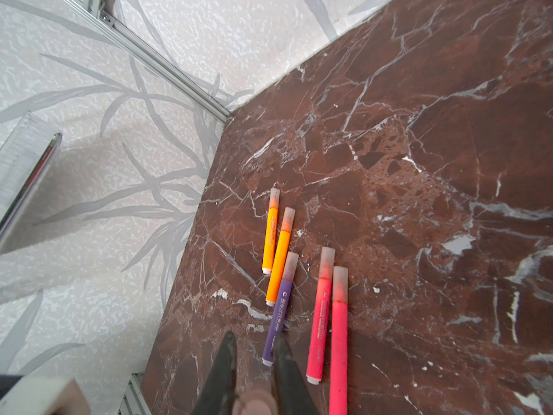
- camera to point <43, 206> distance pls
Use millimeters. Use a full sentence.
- From the viewpoint of this photo, point <43, 206> is 439 mm away.
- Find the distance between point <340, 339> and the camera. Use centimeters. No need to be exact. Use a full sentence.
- In this image, the depth of point <340, 339> is roughly 24 cm.
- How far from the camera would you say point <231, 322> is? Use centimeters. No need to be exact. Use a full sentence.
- The camera is separated from point <231, 322> by 37 cm.
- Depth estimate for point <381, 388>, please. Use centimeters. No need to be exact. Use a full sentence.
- The z-distance from the camera to point <381, 388> is 21 cm.
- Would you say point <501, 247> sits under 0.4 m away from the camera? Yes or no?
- yes
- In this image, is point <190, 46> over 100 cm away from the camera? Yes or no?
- no
